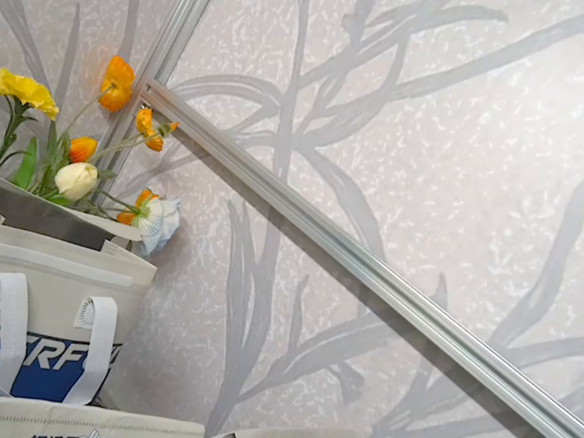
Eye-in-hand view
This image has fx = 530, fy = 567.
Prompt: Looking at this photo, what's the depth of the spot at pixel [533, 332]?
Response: Approximately 56.4cm.

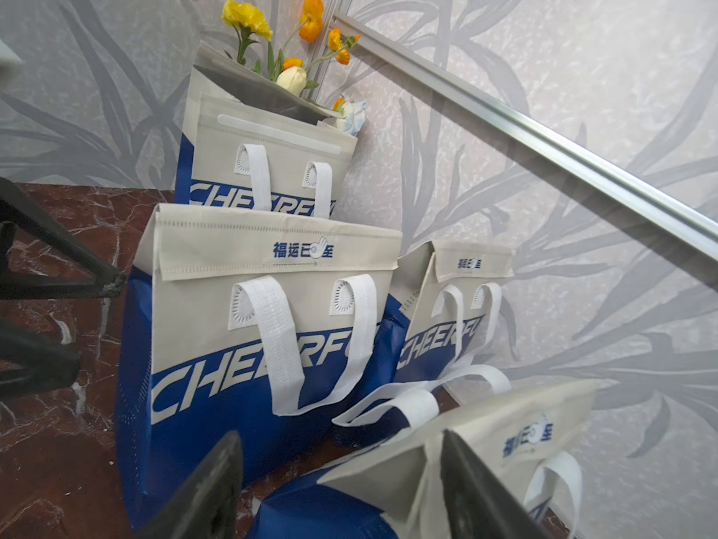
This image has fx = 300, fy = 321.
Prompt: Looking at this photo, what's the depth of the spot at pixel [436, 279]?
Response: Approximately 29.4cm.

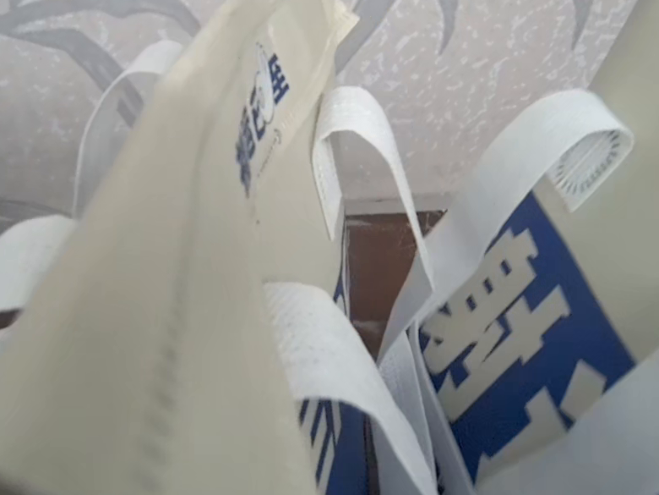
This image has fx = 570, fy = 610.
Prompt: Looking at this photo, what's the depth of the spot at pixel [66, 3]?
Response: Approximately 35.9cm.

